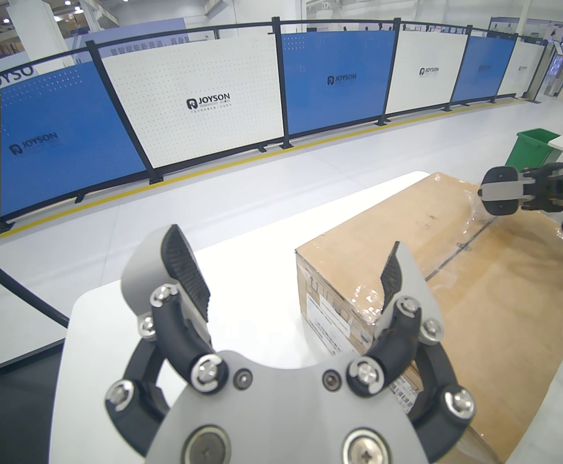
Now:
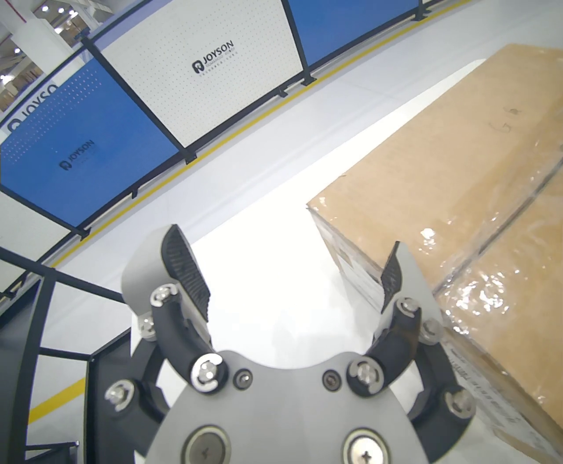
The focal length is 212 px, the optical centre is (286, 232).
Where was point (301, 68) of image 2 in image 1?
[282, 134]
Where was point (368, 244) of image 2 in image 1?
[339, 284]
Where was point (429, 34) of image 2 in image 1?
[386, 136]
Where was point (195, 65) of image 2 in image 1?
[189, 101]
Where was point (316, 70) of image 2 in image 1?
[294, 140]
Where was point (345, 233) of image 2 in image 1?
[324, 275]
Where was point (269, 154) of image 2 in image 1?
[239, 197]
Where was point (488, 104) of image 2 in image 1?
[418, 209]
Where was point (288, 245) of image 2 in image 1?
[258, 282]
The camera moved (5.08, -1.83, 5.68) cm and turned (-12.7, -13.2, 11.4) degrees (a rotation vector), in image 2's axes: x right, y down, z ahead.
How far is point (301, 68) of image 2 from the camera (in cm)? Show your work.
Match in image 1: (282, 134)
Lens distortion: small
With the camera's turn undone = (282, 134) rotated by (12.7, 13.2, -11.4) degrees = (307, 66)
Shift in x = 307 - 301 = 6 px, too small to triangulate
Depth by eye ~ 207.1 cm
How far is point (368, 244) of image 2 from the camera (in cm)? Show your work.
Match in image 1: (339, 284)
Lens distortion: small
With the camera's turn undone = (339, 284) rotated by (12.7, 13.2, -11.4) degrees = (398, 221)
Shift in x = 398 - 368 = 30 px
Pixels from centre = 398 - 286 = 112 px
Depth = (focal length * move right - pixels from centre * move ahead) / shift = (212 * 5.08 - 112 * 5.68) / 30 = (1076.96 - 636.16) / 30 = 440.8 / 30 = 14.7 cm
